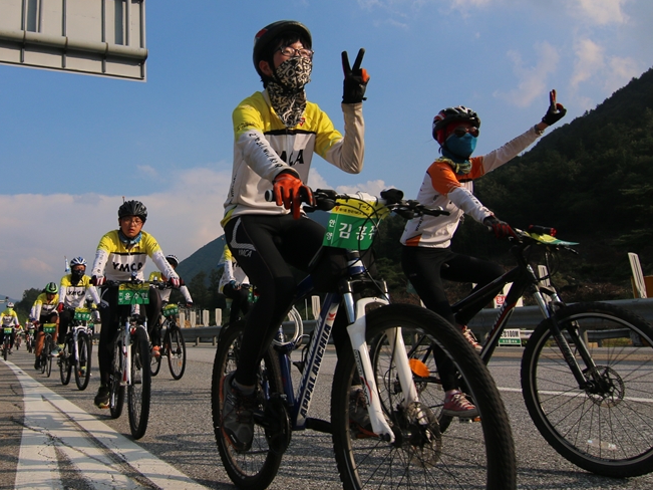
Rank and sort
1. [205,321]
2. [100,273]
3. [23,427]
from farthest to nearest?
[205,321]
[100,273]
[23,427]

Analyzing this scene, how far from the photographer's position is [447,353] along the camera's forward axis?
211 centimetres

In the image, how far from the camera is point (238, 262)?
9.73ft

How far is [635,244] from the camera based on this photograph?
64087mm

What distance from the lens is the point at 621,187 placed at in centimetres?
7520

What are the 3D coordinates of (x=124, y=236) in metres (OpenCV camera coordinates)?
(-2.20, -0.09, 6.92)

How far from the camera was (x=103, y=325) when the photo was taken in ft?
19.9

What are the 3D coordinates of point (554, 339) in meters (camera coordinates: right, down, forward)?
(1.10, 0.46, 3.51)

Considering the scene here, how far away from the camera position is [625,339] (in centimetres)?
332

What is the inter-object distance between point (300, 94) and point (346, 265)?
3.57ft

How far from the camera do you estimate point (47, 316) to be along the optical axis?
42.1ft

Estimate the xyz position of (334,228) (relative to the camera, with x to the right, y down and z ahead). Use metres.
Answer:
(0.02, -0.07, 2.61)

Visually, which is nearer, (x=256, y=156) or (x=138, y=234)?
(x=256, y=156)

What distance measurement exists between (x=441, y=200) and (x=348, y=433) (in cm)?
232

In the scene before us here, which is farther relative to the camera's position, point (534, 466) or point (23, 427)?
point (23, 427)

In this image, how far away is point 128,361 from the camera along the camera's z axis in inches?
209

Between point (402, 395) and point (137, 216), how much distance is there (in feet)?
17.2

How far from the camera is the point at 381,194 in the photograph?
2547 mm

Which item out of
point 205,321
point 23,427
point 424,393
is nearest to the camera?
point 424,393

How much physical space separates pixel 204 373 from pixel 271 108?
7.85m

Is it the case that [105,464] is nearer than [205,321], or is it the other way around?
[105,464]

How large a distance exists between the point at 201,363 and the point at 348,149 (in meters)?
10.2

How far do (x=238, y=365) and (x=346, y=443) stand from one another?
34.4 inches
